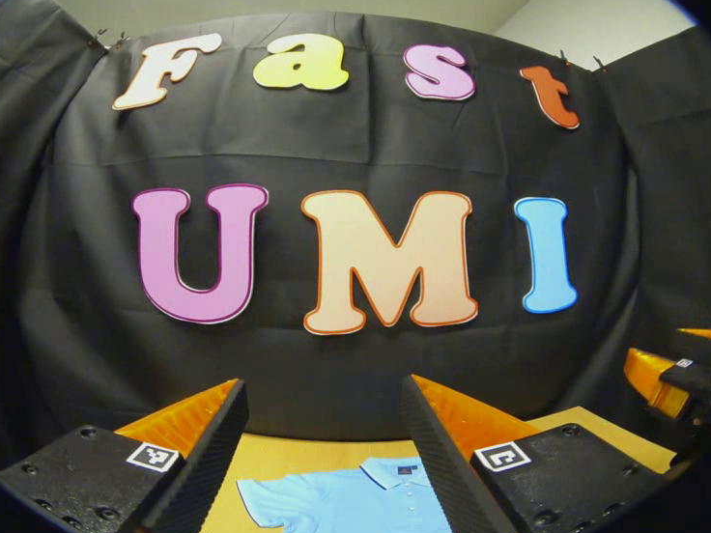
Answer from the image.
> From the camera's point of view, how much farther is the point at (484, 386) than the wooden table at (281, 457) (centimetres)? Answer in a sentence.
Taking the wooden table at (281, 457) as the reference, the point at (484, 386) is farther away by 8.2 cm.
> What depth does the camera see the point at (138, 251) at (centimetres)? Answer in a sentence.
The range from the camera to the point at (138, 251) is 53.0 cm.
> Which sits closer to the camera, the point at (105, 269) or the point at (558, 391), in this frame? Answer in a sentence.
Out of the point at (105, 269) and the point at (558, 391), closest to the camera is the point at (105, 269).
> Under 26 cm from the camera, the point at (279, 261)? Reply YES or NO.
NO
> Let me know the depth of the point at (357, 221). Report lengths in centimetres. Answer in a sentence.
From the viewpoint of this photo, the point at (357, 221) is 57.4 cm away.
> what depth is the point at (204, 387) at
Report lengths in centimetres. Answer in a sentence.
Measured from the camera, the point at (204, 387) is 56.1 cm away.
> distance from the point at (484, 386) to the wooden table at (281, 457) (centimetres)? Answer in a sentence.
The Euclidean distance from the point at (484, 386) to the wooden table at (281, 457) measures 45.8 cm.
